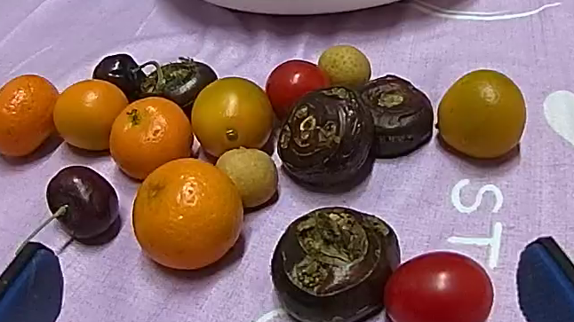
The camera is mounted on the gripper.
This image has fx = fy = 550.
In standard image coordinates, where y grows downward, which of the small orange at (184, 205) or the tangerine at (16, 121) has the larger y value? the small orange
Going left to right through the image, is the small orange at (184, 205) the first of the tangerine at (16, 121) and the small orange at (184, 205) you would count? no
Trimming the picture strip by strip from its top, does the tangerine at (16, 121) survive longer than the small orange at (184, 205)? no
Taking error as where the robot ended minus where it should be, in image x increasing rightward: if it should be at the tangerine at (16, 121) but ended at the small orange at (184, 205), is the error negative or positive? positive
